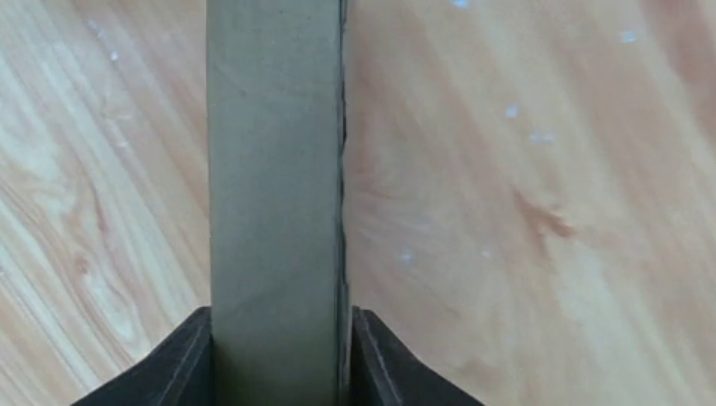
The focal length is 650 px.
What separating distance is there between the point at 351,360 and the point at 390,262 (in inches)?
3.32

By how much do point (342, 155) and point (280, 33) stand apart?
0.071 feet

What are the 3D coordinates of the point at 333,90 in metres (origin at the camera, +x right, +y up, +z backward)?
(-0.004, 0.018, -0.105)

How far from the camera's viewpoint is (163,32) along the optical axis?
0.182 metres

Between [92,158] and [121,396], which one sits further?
[92,158]

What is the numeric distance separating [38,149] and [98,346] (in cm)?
6.3

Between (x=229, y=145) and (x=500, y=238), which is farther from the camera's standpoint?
(x=500, y=238)

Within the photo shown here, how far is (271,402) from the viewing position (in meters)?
0.113

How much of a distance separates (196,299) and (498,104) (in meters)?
0.110

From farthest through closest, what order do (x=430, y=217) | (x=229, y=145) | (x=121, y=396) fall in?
(x=430, y=217) > (x=229, y=145) > (x=121, y=396)

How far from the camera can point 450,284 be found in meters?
0.209

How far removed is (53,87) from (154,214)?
0.152 feet

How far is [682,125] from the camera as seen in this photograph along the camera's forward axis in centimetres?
21.3

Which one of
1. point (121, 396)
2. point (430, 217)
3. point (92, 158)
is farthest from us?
point (430, 217)

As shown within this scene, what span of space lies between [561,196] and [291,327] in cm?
12.6

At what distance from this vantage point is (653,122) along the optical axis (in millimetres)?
211

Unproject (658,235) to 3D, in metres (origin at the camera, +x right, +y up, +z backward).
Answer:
(0.095, -0.011, -0.218)

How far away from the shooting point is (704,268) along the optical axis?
0.223m

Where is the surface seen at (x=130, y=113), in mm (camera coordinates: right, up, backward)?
(-67, 26, -184)

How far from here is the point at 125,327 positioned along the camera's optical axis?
0.635 ft

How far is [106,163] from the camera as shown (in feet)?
0.607

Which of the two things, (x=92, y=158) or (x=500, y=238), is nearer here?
(x=92, y=158)

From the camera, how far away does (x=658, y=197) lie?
21.6cm
